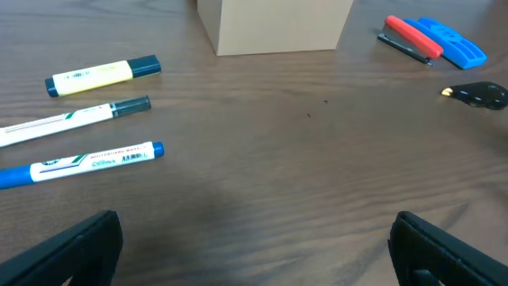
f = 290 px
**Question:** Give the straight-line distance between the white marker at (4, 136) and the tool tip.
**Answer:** 25.8 centimeters.

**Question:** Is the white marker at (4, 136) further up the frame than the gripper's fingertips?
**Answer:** Yes.

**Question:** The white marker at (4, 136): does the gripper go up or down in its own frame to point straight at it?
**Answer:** Down.

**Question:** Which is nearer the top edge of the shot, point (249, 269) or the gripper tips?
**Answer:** The gripper tips.

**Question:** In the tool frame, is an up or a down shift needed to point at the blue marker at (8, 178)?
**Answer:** Down.

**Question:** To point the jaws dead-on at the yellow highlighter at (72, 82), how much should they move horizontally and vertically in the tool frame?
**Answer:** 18.6 centimeters to the left / 2.1 centimeters down.

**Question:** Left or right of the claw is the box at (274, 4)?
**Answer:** Right.

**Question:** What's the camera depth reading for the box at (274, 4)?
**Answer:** 35.8 centimeters.

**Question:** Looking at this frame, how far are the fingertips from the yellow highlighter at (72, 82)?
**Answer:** 28.7 centimeters.

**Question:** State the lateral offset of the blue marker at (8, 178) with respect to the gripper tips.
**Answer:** 18.6 centimeters to the left.

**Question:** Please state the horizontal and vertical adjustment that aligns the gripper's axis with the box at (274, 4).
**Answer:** 2.6 centimeters to the right / 4.6 centimeters up.

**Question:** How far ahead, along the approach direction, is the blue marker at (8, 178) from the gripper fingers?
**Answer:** 10.8 centimeters.

